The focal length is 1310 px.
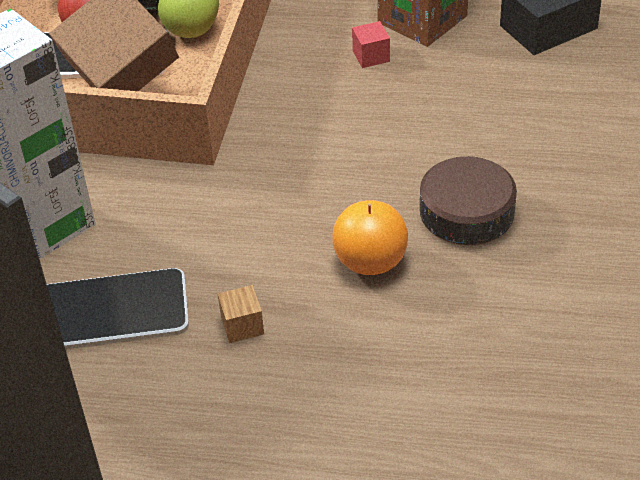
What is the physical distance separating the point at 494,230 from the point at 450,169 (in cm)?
7.1

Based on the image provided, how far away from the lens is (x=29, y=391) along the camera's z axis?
27.35 inches

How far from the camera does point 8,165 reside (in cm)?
107.8

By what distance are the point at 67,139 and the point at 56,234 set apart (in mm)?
98

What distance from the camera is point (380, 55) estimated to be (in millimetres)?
1326

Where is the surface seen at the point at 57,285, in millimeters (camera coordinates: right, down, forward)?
(-226, 39, 1131)

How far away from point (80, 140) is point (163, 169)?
85 millimetres

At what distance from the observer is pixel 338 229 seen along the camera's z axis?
1.110 m

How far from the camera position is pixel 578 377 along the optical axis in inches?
41.34

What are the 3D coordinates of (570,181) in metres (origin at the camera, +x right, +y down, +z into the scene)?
(0.230, -0.054, 1.205)

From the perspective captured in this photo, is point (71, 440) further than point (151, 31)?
No

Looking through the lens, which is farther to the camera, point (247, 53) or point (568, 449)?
point (247, 53)

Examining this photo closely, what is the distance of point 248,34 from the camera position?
1326 millimetres

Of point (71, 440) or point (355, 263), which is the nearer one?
point (71, 440)

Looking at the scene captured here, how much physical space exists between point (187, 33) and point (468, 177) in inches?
14.08

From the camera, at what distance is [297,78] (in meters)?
1.323

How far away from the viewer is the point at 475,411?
1031 mm
